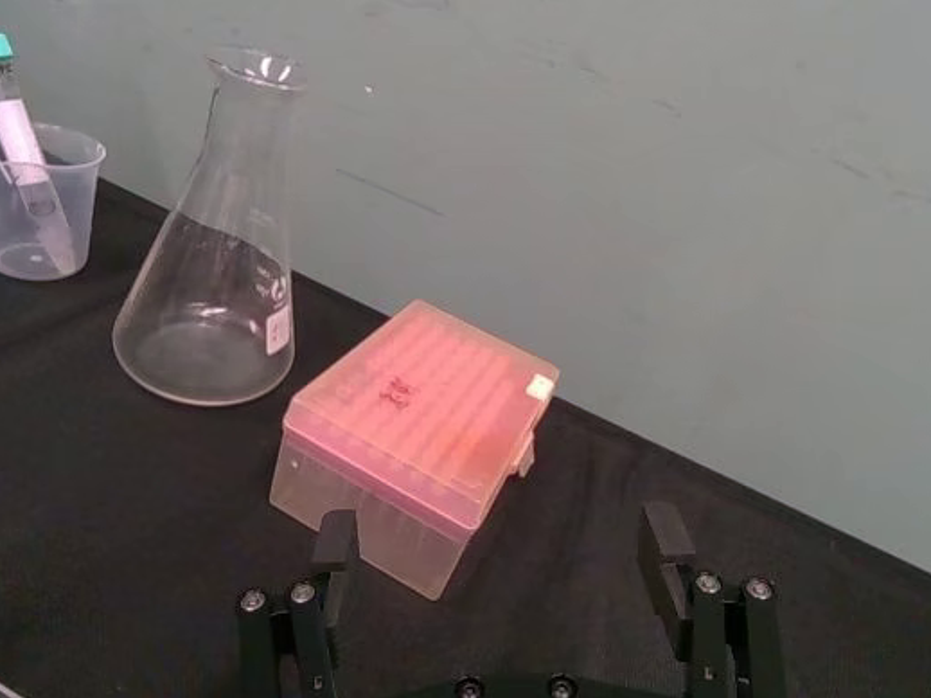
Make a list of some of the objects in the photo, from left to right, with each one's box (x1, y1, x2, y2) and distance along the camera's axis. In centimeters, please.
glass Erlenmeyer flask: [113, 49, 302, 407]; 31.0 cm
pink pipette tip box: [271, 300, 559, 599]; 27.6 cm

